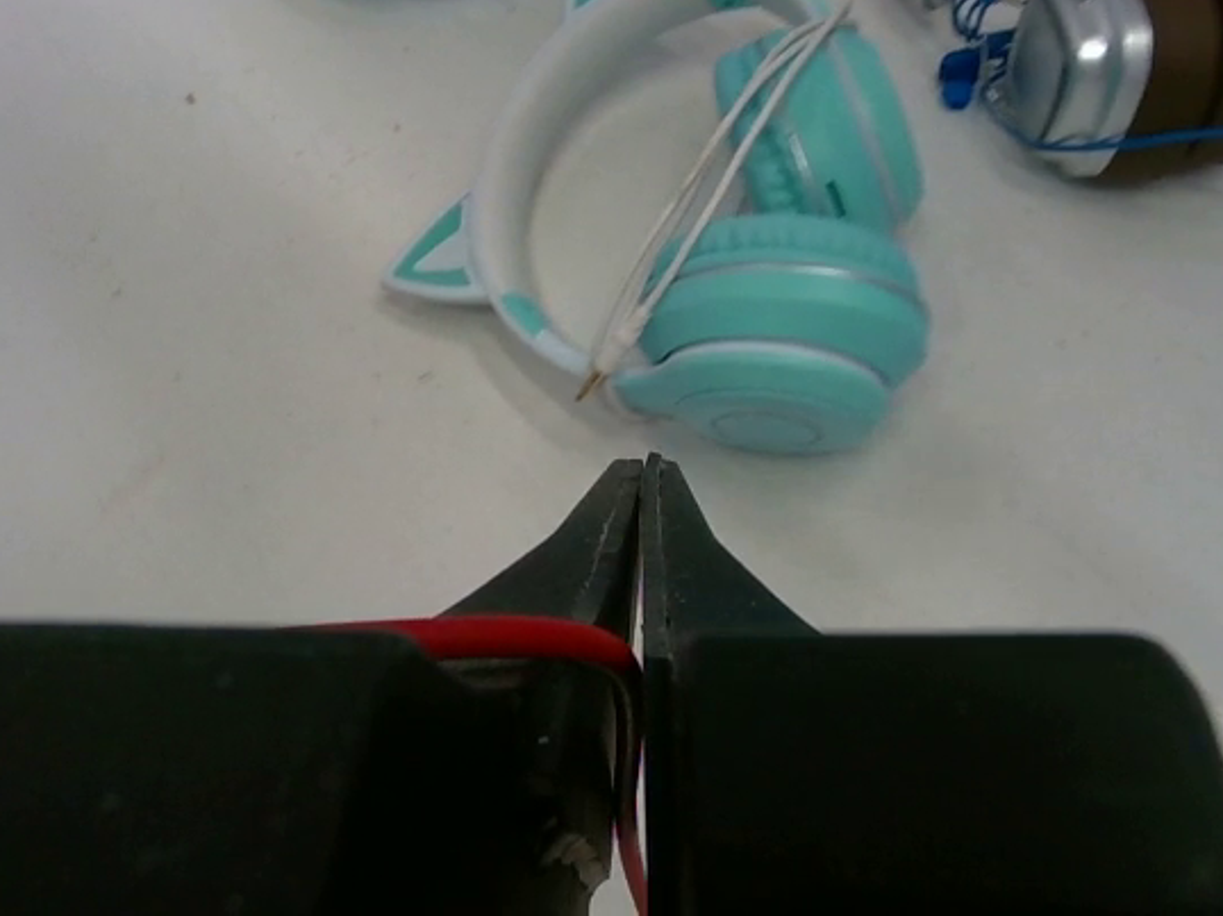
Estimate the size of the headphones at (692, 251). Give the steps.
Physical size ≈ 14.1 cm
Edge pixels: (609, 395), (833, 12)
Size in pixels = √((833 - 609)² + (395 - 12)²) = 444 px
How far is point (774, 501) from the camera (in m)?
0.29
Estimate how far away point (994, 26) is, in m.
0.37
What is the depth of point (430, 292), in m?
0.32
